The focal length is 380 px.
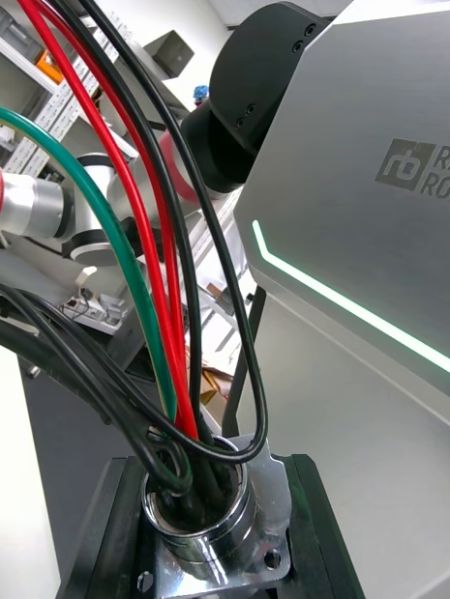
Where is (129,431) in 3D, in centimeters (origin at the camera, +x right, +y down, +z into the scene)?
(-2.0, 2.8, 8.0)

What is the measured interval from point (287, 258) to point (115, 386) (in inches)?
4.87

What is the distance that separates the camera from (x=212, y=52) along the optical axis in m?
2.875

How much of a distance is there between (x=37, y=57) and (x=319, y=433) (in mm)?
2760

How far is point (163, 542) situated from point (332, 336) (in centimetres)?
11.0

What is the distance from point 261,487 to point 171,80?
2892mm

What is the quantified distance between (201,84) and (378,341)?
3223 millimetres

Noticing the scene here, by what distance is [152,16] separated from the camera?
253.3 centimetres

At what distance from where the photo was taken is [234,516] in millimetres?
84

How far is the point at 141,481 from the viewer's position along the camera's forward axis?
0.322ft

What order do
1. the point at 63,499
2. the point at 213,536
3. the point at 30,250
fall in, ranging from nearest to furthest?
the point at 213,536
the point at 63,499
the point at 30,250

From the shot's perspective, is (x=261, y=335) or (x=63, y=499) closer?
(x=261, y=335)

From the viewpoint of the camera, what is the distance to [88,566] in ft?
0.255

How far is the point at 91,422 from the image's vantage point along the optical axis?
2216 millimetres

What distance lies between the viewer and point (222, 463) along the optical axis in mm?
91

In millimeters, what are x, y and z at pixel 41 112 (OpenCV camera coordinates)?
(-1081, -1104, 2189)

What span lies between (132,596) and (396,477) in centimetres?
10.6

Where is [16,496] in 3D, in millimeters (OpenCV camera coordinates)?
(-294, 279, 528)

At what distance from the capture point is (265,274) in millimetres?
194

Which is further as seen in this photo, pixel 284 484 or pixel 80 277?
pixel 80 277

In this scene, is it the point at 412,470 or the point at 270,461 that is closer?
the point at 270,461

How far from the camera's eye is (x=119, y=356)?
3.169 m

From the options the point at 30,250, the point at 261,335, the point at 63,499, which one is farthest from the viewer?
the point at 30,250
